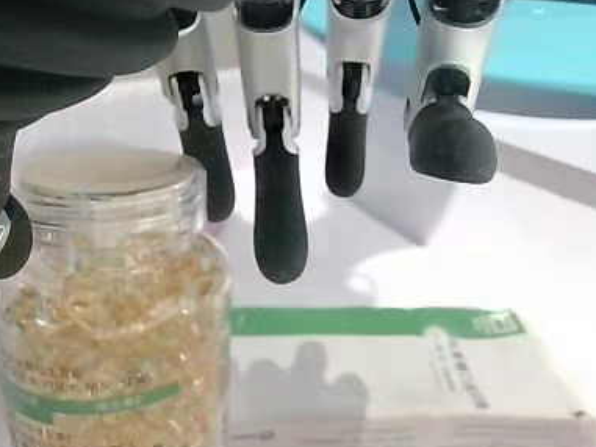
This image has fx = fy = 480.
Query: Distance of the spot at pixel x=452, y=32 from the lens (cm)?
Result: I'd say 8.9 cm.
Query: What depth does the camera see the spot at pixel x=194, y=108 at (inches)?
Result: 4.2 in, roughly.
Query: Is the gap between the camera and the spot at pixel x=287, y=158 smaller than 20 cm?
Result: Yes.
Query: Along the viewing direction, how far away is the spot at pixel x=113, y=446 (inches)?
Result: Approximately 3.8 in.
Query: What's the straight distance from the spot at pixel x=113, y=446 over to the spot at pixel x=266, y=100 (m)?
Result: It comes to 0.076 m.
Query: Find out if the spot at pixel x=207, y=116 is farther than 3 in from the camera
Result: Yes.
